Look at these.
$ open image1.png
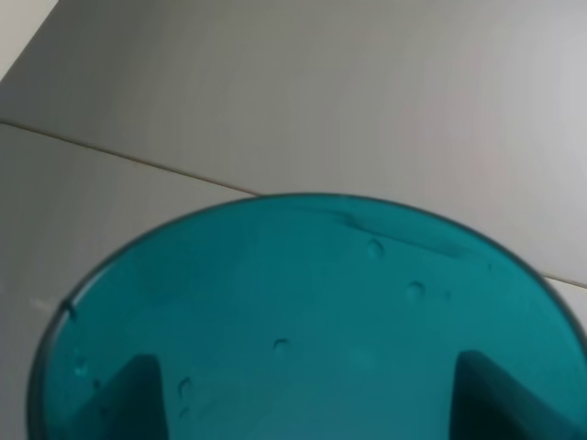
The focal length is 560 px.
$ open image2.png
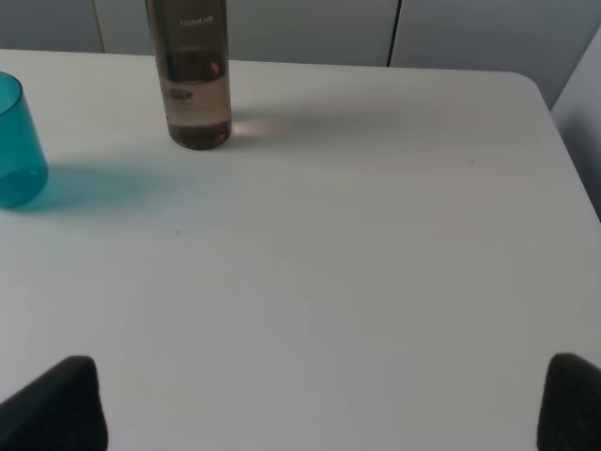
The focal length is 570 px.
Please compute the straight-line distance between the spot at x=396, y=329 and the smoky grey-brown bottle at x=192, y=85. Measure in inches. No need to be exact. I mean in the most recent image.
11in

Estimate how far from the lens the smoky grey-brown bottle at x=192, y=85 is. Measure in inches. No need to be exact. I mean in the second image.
20in

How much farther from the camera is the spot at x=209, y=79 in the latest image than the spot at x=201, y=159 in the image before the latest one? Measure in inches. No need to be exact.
5in

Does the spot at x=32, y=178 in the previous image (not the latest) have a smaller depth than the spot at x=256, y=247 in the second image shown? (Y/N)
Y

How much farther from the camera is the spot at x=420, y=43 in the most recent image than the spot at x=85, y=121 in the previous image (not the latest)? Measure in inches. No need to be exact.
14in

